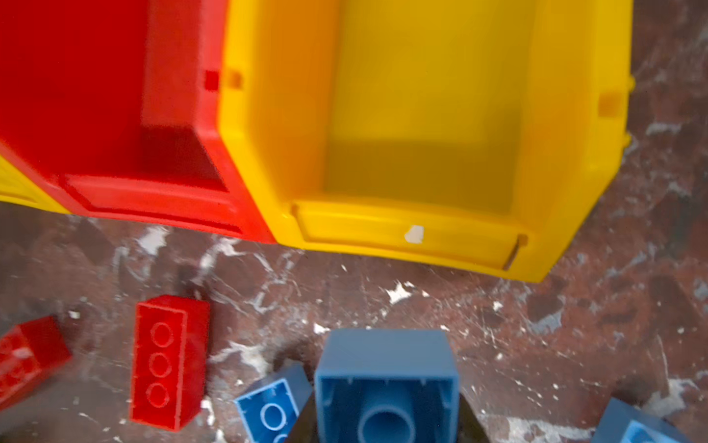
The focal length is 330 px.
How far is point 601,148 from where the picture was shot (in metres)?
0.086

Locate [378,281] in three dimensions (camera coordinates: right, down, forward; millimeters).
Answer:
(14, 31, 184)

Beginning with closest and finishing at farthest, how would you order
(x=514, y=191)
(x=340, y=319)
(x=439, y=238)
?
1. (x=439, y=238)
2. (x=514, y=191)
3. (x=340, y=319)

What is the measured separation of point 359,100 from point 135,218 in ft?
0.426

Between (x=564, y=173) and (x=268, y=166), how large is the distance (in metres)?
0.100

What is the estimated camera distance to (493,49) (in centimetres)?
16.0

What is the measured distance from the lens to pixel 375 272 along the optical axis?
184mm

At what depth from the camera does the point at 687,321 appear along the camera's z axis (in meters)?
0.145

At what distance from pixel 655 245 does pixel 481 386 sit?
0.352ft

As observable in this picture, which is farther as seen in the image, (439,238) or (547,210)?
(439,238)

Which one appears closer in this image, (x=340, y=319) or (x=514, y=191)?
(x=514, y=191)

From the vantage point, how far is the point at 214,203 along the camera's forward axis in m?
0.157

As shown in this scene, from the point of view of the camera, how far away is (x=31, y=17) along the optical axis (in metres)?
0.159

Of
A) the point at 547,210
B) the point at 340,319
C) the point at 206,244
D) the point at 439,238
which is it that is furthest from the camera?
the point at 206,244

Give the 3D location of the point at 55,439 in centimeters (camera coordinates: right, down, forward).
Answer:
(-20.3, 14.0, 24.8)

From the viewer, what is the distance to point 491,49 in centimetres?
16.0

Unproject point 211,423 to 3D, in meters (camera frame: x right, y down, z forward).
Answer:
(-0.087, 0.117, 0.215)

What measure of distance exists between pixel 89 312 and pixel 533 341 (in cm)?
27.6

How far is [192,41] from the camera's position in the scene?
0.657 ft

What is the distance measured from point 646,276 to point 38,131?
0.968 feet

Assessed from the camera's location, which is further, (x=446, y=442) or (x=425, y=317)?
(x=425, y=317)

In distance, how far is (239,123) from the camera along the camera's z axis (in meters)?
0.111

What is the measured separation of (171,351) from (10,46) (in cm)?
15.1
